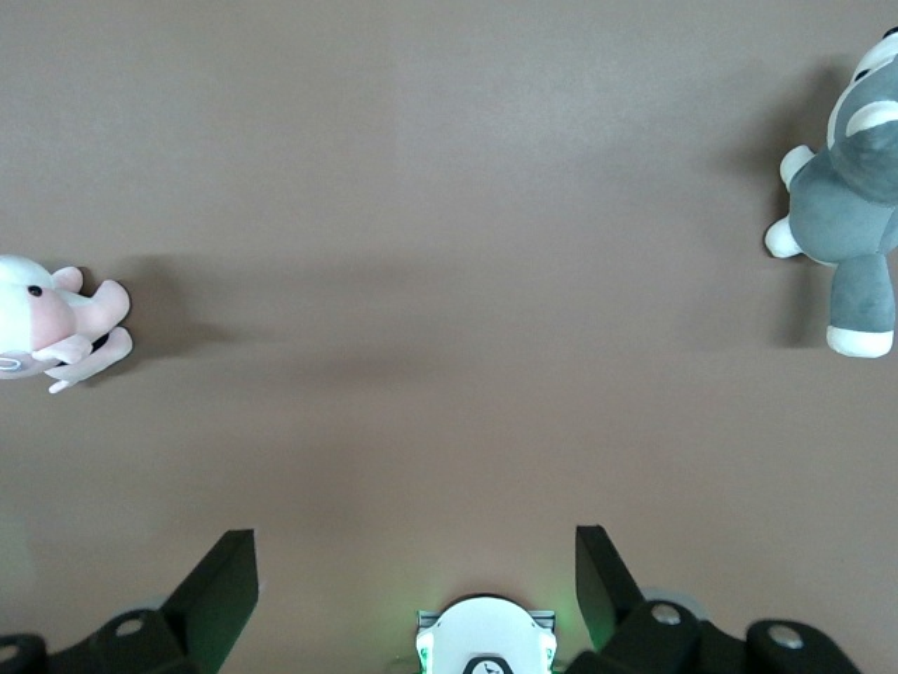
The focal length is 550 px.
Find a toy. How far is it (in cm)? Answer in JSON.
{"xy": [51, 326], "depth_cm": 49.6}
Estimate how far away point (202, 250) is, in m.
0.599
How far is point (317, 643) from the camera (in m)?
0.752
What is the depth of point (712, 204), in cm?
56.8
